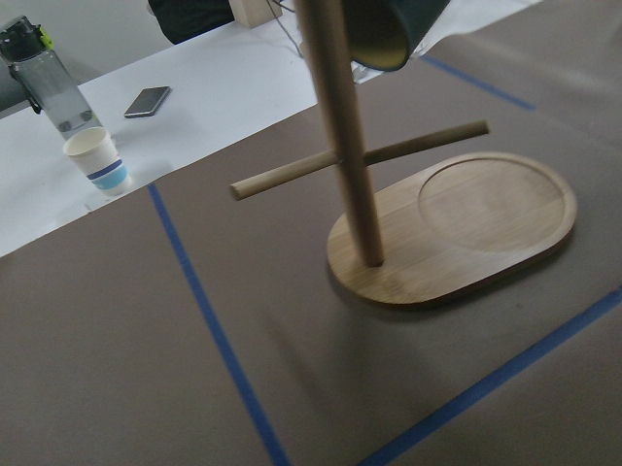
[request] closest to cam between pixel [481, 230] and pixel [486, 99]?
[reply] Measured from the camera, the closer of pixel [481, 230] and pixel [486, 99] is pixel [481, 230].
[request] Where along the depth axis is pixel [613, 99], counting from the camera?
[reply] From the lens, pixel [613, 99] is about 18.4 inches away.
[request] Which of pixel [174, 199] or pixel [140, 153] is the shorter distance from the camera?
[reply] Of the two, pixel [174, 199] and pixel [140, 153], the one nearest the camera is pixel [174, 199].
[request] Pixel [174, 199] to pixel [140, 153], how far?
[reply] A string stretched from pixel [174, 199] to pixel [140, 153] would measure 13.2 inches.
